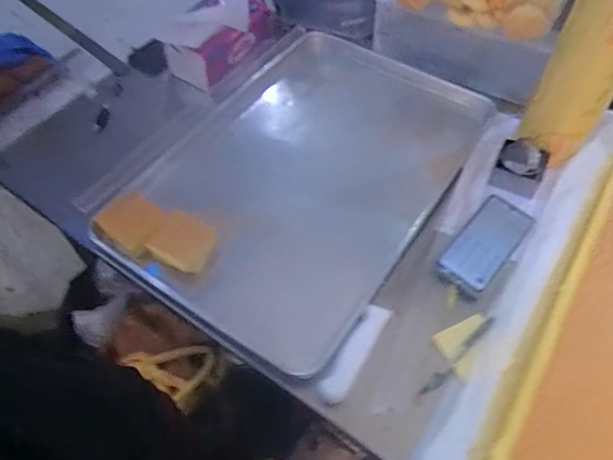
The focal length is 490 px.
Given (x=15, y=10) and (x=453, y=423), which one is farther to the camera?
(x=15, y=10)

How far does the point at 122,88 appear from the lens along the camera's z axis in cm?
87.8

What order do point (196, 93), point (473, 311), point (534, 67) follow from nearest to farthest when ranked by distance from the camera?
1. point (473, 311)
2. point (534, 67)
3. point (196, 93)

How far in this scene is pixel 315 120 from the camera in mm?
868

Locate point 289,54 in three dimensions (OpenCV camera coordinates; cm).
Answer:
(-3.2, -32.8, 92.0)

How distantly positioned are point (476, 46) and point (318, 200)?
0.375m

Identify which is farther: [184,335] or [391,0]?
[391,0]

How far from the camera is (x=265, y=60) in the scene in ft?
2.952

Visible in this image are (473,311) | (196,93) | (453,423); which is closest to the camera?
(453,423)

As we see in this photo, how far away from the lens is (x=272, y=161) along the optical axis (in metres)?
0.802

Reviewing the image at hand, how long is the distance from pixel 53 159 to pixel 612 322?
2.765 feet

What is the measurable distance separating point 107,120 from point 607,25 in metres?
0.733

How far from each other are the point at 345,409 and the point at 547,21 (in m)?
0.629

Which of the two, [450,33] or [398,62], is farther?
[398,62]

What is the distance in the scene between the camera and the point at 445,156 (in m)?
0.790

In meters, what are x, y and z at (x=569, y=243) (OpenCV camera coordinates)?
(0.362, 0.019, 0.678)

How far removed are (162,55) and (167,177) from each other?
26.5 centimetres

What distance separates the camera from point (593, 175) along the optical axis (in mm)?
714

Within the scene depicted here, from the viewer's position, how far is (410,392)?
59.4cm

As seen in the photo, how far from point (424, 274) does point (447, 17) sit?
424 millimetres

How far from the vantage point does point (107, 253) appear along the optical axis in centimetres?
68.5

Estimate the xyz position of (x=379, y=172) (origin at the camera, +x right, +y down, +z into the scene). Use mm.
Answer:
(118, -92, 792)

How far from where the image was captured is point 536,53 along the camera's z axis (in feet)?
2.541
